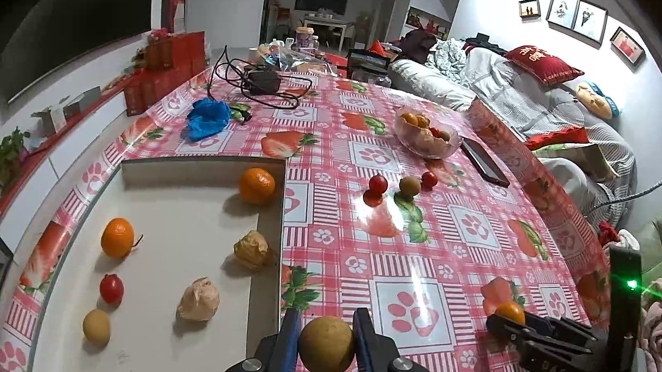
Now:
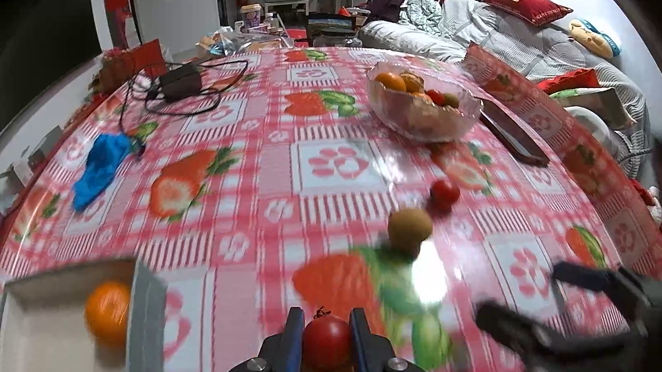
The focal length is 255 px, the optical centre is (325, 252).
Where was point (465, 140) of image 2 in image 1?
[449, 161]
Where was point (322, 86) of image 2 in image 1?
[364, 112]
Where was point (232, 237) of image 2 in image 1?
[322, 173]
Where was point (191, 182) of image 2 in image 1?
[290, 144]
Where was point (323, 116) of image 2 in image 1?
[366, 131]
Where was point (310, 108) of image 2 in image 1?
[357, 124]
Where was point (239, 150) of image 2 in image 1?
[318, 136]
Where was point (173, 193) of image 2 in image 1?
[279, 147]
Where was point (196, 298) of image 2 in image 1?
[303, 192]
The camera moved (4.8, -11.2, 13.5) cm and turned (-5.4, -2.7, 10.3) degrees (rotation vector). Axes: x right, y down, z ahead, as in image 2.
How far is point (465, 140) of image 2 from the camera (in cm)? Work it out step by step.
Match in image 1: (449, 161)
Lens distortion: too large to triangulate
Depth ≈ 23.0 cm
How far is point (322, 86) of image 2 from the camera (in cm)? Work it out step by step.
Match in image 1: (364, 112)
Lens distortion: too large to triangulate
Depth ≈ 28.7 cm
